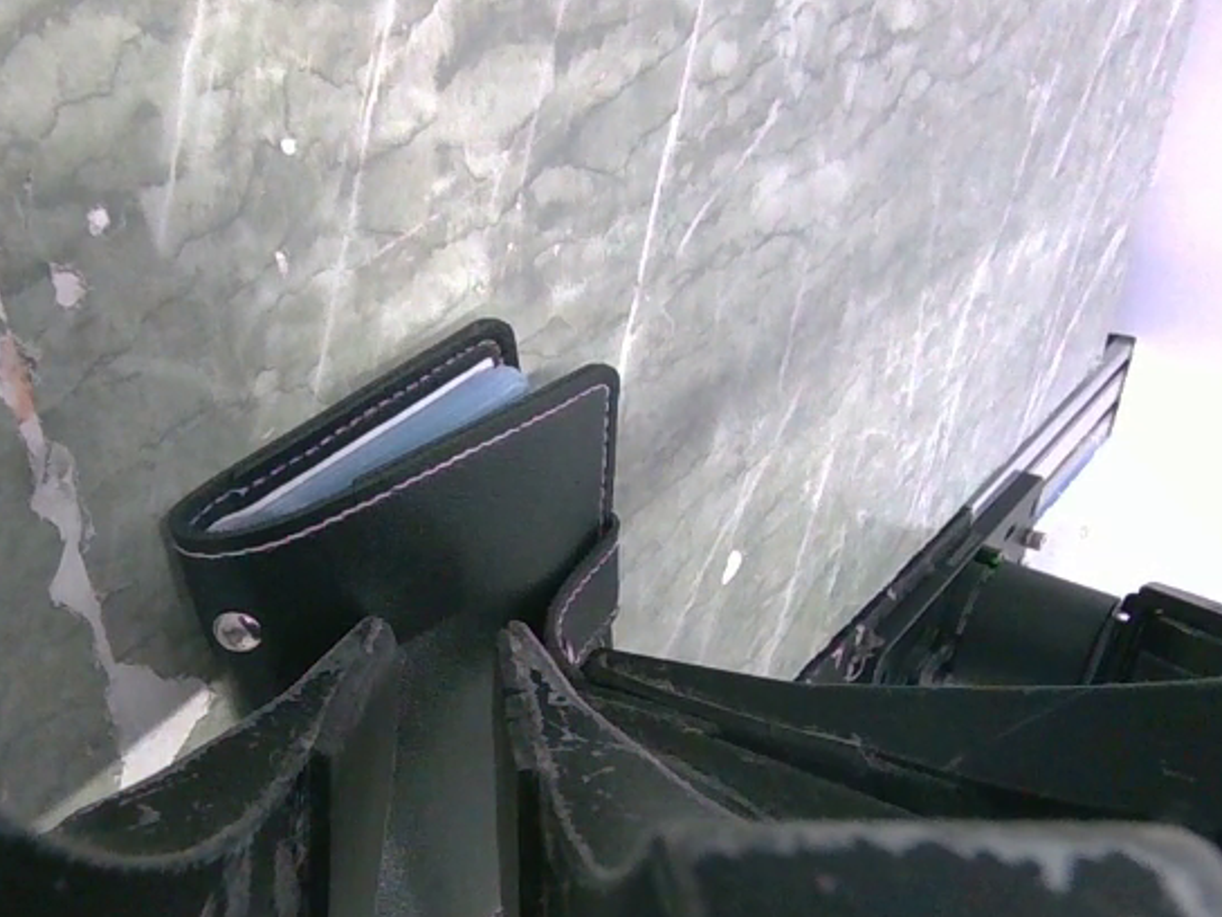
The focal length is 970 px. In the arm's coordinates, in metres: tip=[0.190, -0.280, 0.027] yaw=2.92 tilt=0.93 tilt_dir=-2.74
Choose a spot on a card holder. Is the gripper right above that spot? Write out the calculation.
Card holder: at (459, 545)
Where the gripper would land: (411, 622)
Offset right in the image ≈ 0.009 m
Offset up in the image ≈ 0.011 m
Image right, in the arm's axes = (cos(yaw), sin(yaw)) = (cos(2.92), sin(2.92)) = (-0.976, 0.220)
Image up, in the arm's axes = (-sin(yaw), cos(yaw)) = (-0.220, -0.976)
Move = offset right * image right + offset up * image up = 0.009 * (-0.976, 0.220) + 0.011 * (-0.220, -0.976) = (-0.011, -0.009) m
New position = tip + move = (0.190, -0.280) + (-0.011, -0.009) = (0.179, -0.289) m
Length of the move = sqrt((-0.011)^2 + (-0.009)^2) = 0.014 m
Lined up (within 0.02 m)? 0.014 < 0.02, so yes
